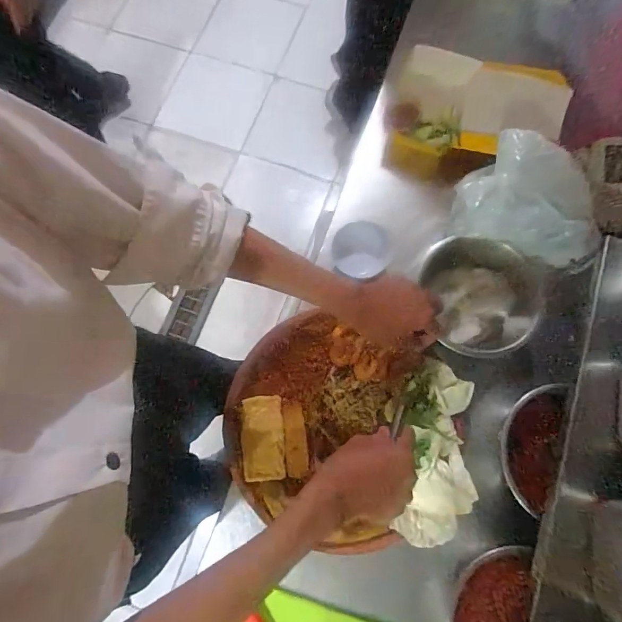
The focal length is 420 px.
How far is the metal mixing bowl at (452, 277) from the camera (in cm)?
61.4
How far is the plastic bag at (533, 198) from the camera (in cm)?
61.4
